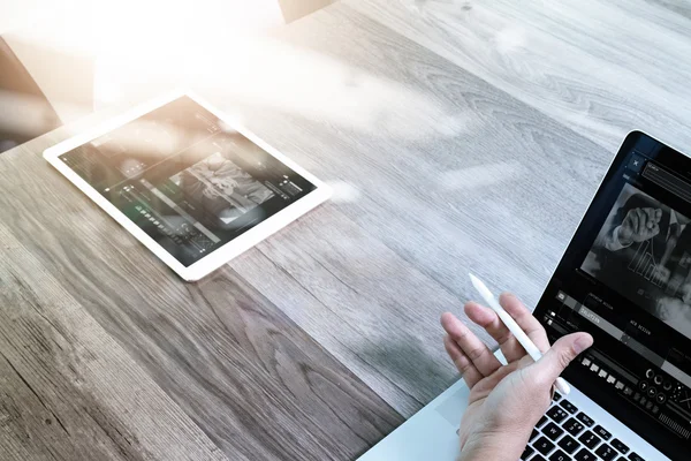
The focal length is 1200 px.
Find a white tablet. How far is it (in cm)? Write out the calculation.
Pixel: (187, 181)
Edges: (48, 149), (306, 211)
Apparent span = √((306 - 48)² + (211 - 149)²) = 265 px
Physical span ≈ 28.2 cm
Depth = focal length × physical span / apparent span = 1200 × 28.2 / 265 = 127.7 cm
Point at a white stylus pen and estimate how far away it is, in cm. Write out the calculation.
Pixel: (514, 327)
Edges: (469, 273), (568, 392)
Apparent span = √((568 - 469)² + (392 - 273)²) = 155 px
Physical span ≈ 14.0 cm
Depth = focal length × physical span / apparent span = 1200 × 14.0 / 155 = 108.4 cm
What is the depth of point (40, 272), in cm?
120.6
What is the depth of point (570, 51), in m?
1.503
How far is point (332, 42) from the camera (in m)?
1.500
